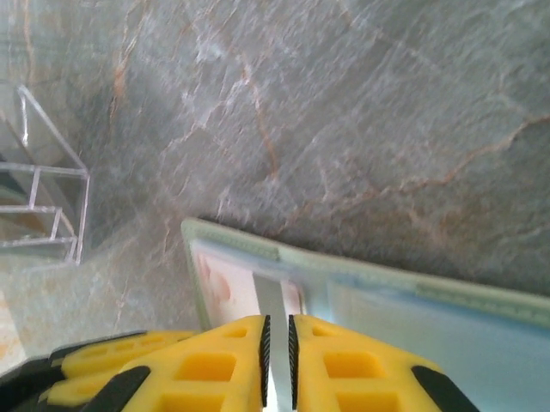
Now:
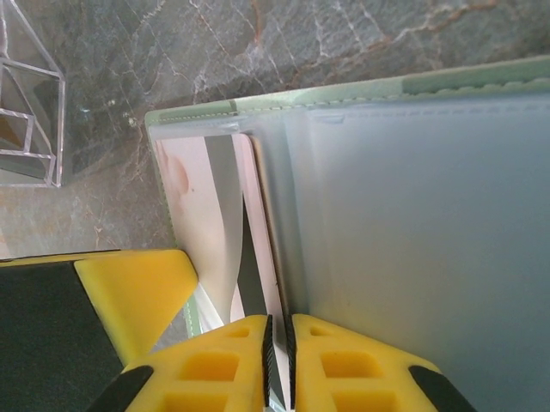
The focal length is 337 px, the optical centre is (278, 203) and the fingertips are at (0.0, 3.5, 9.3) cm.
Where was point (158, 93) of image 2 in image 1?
[185, 200]
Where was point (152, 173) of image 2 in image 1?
[181, 263]
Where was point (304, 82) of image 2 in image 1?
[314, 211]
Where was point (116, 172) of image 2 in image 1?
[142, 256]
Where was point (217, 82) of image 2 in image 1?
[240, 200]
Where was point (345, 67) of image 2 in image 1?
[346, 205]
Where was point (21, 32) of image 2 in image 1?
[49, 137]
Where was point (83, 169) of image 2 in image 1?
[105, 249]
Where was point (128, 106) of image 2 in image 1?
[155, 205]
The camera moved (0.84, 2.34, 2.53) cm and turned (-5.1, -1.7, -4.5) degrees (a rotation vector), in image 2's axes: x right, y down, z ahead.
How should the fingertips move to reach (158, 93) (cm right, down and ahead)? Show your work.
Match in image 1: (185, 200)
Lens distortion: small
Without the rotation = (185, 200) rotated by (5.1, 1.7, 4.5) degrees = (197, 163)
Disparity in y = 163 - 93 = 70 px
Pixels from centre = 163 - 203 = -40 px
Depth = (focal length · move down - pixels from centre · move ahead) / disparity = (337 · 2.34 - (-40) · 2.53) / 70 = (788.58 - (-101.2)) / 70 = 889.78 / 70 = 12.7 cm
Right of the camera = (x - centre x) · depth / focal length = (158 - 278) · 12.7 / 337 = -4.5 cm
Down from the camera = (y - centre y) · depth / focal length = (93 - 203) · 12.7 / 337 = -4.1 cm
Offset = (right, down, depth) - fingertips = (-4.5, -4.1, 12.7) - (0.0, 3.5, 9.3) = (-4.5, -7.6, 3.4) cm
Is that point where the fingertips would close? no
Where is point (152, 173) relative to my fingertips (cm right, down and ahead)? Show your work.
Match in image 1: (181, 263)
Lens distortion: small
Without the rotation = (181, 263) rotated by (5.1, 1.7, 4.5) degrees = (190, 225)
Disparity in y = 225 - 173 = 52 px
Pixels from centre = 225 - 203 = 22 px
Depth = (focal length · move down - pixels from centre · move ahead) / disparity = (337 · 2.34 - 22 · 2.53) / 52 = (788.58 - 55.66) / 52 = 732.92 / 52 = 14.1 cm
Right of the camera = (x - centre x) · depth / focal length = (152 - 278) · 14.1 / 337 = -5.3 cm
Down from the camera = (y - centre y) · depth / focal length = (173 - 203) · 14.1 / 337 = -1.3 cm
Offset = (right, down, depth) - fingertips = (-5.3, -1.3, 14.1) - (0.0, 3.5, 9.3) = (-5.3, -4.8, 4.8) cm
Is that point where the fingertips would close? no
